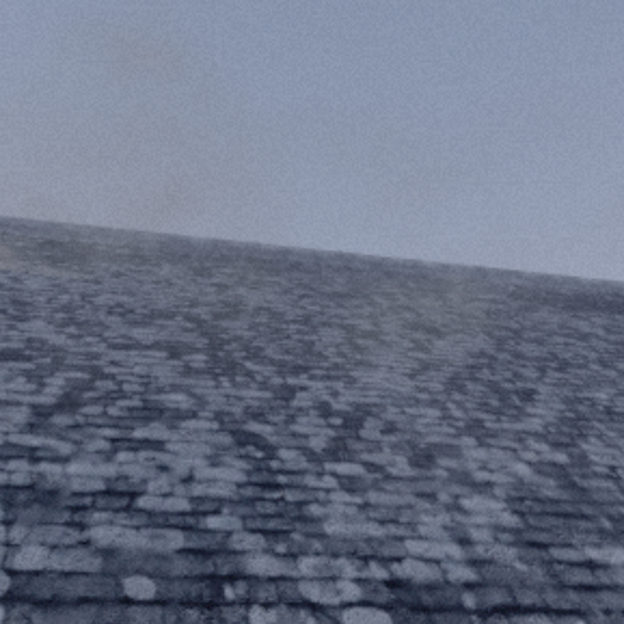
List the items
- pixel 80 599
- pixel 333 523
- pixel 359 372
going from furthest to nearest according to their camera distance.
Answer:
pixel 359 372 > pixel 333 523 > pixel 80 599

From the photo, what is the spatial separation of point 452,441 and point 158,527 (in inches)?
123

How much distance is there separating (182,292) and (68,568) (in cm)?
529

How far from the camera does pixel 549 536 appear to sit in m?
5.73

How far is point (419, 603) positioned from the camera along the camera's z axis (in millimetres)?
4707

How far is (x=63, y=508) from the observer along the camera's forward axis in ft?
15.4

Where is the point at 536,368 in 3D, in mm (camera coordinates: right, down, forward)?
(2674, 724, 8840)

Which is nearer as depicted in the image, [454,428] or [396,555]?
[396,555]

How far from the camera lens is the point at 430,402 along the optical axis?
291 inches

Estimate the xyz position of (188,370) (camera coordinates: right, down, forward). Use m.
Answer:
(-1.31, 0.63, 7.04)

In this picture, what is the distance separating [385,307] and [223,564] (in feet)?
19.4

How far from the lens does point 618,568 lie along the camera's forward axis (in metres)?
5.55

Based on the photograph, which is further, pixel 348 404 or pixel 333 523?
pixel 348 404

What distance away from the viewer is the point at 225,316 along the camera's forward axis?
8.62 meters

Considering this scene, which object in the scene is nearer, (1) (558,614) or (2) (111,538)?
(2) (111,538)

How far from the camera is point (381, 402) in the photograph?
7171 millimetres

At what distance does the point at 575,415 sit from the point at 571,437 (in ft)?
1.76

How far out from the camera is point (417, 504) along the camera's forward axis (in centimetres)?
572

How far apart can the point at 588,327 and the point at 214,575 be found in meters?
7.93

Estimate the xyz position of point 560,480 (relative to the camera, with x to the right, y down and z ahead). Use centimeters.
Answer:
(220, 155, 654)

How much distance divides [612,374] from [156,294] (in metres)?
5.81

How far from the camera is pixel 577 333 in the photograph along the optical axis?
10.4m

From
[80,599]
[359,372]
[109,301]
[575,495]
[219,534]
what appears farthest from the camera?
[109,301]
